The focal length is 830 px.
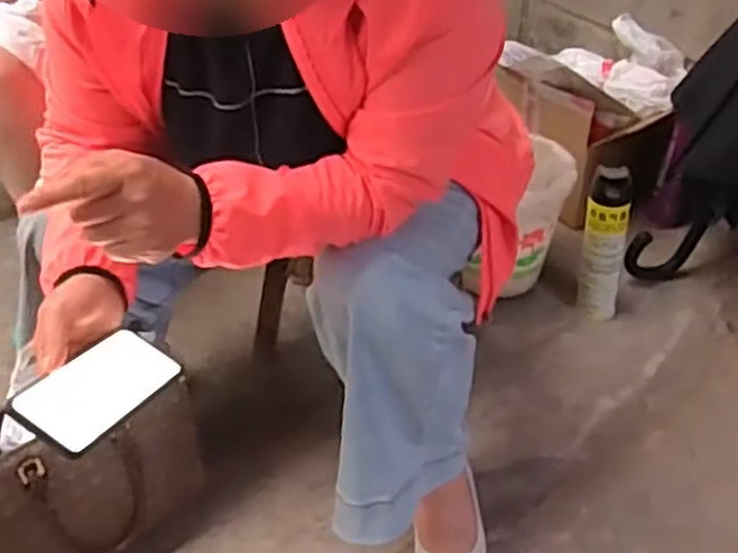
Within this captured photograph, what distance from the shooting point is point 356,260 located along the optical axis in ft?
2.552

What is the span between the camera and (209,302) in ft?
4.697

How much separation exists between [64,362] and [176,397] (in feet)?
0.992

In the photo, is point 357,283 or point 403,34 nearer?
point 403,34

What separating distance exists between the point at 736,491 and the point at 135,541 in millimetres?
765

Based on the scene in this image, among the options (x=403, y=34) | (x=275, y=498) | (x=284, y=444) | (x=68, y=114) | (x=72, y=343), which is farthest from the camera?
(x=284, y=444)

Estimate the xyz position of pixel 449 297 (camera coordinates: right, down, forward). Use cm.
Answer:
(7.9, 2.1, 81.8)

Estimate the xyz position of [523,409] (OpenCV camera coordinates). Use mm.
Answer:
(225, 194, 1213)

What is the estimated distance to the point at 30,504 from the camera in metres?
0.952

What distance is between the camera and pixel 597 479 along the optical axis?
3.627ft

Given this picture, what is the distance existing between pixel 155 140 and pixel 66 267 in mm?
173

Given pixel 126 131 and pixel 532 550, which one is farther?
pixel 532 550

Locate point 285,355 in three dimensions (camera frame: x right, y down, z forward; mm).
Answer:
(-133, 124, 1329)

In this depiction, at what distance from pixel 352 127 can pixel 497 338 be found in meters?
0.676

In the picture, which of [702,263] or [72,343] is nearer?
[72,343]

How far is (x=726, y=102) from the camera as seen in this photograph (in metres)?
1.277

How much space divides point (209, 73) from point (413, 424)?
15.87 inches

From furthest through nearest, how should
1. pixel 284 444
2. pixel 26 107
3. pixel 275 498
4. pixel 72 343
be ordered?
pixel 284 444, pixel 275 498, pixel 26 107, pixel 72 343

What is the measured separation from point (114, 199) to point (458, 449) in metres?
0.503

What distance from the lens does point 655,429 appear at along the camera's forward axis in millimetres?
1170

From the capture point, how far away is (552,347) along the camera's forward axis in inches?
52.24

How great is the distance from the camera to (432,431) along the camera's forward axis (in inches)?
34.92

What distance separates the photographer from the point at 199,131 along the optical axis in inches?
31.31
